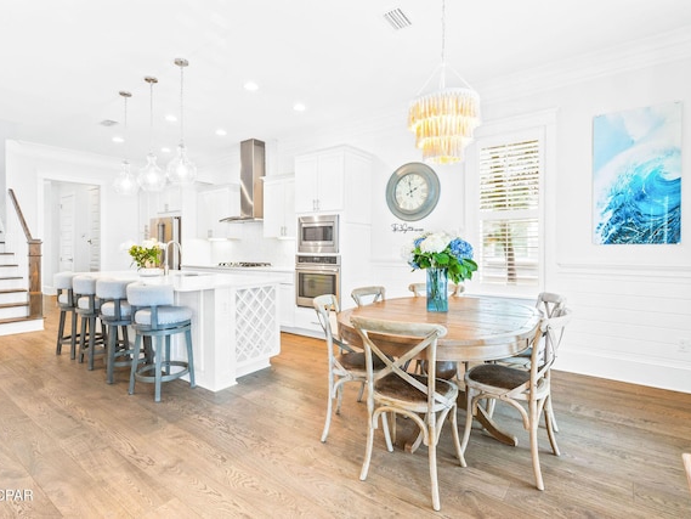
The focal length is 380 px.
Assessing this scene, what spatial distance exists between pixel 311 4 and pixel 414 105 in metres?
1.10

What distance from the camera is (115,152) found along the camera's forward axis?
7.04 m

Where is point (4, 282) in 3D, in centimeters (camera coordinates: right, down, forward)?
(-517, 35, 558)

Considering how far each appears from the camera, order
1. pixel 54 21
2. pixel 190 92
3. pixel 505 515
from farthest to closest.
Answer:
pixel 190 92 → pixel 54 21 → pixel 505 515

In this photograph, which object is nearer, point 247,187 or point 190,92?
point 190,92

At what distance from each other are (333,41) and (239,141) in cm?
341

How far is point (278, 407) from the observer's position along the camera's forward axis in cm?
286

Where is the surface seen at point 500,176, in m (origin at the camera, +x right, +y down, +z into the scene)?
(1.66, -0.88, 4.11)

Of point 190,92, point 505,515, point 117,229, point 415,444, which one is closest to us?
point 505,515

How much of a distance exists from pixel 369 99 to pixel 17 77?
381 cm

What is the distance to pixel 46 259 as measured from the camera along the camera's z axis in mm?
8999

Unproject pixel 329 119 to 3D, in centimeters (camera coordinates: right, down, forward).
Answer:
(-23, -193, 523)

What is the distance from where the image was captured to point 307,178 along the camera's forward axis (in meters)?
5.09

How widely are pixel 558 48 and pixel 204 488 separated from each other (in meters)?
4.29

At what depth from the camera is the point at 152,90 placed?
13.8ft

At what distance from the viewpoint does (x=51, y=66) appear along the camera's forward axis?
365 centimetres

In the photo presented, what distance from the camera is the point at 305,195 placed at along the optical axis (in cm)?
512

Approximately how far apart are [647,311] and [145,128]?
649 centimetres

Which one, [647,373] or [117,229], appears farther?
[117,229]

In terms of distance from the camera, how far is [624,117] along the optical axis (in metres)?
3.52

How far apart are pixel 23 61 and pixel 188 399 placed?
359cm

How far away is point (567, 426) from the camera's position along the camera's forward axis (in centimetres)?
262
